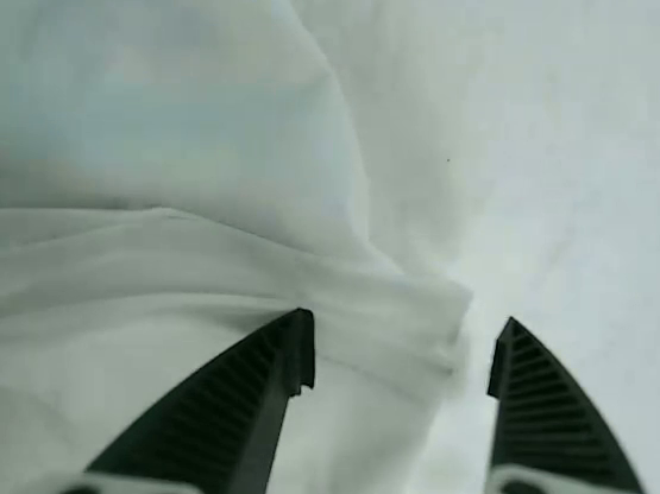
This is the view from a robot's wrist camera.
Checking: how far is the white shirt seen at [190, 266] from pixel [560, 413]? 9 cm
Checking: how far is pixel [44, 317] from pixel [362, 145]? 10 cm
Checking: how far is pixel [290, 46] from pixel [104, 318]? 9 cm
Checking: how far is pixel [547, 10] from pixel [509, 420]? 9 cm
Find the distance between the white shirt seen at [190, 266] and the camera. 14 cm
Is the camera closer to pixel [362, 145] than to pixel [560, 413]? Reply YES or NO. NO
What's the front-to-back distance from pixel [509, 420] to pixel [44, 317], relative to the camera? 5 cm
